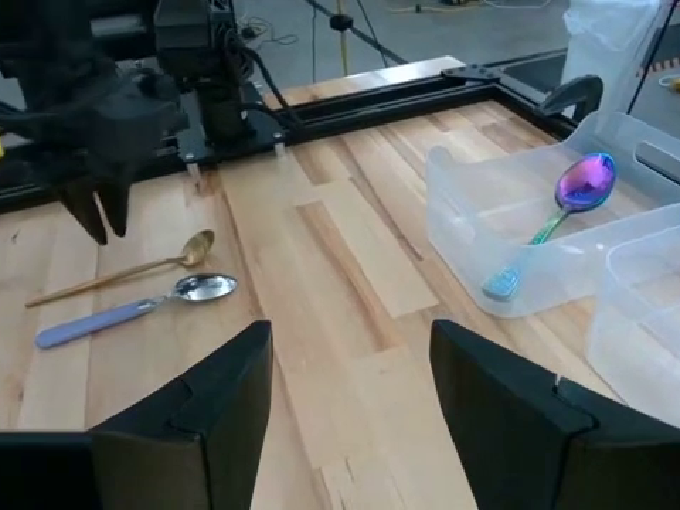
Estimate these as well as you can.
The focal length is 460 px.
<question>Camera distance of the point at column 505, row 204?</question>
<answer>Roughly 18.1 inches from the viewpoint.</answer>
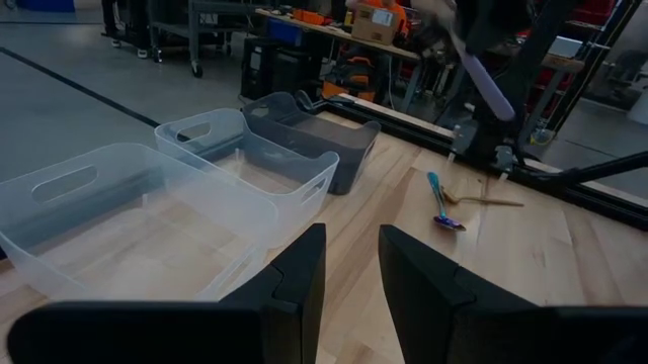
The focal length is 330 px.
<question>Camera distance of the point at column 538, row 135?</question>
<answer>Roughly 135.7 inches from the viewpoint.</answer>
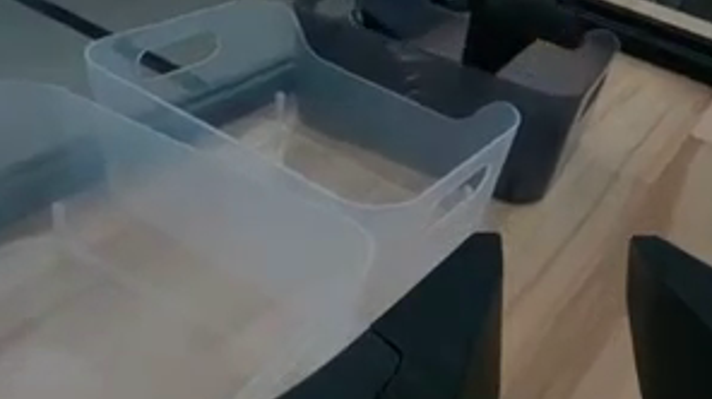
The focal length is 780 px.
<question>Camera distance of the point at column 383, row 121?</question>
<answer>Roughly 19.6 inches from the viewpoint.</answer>
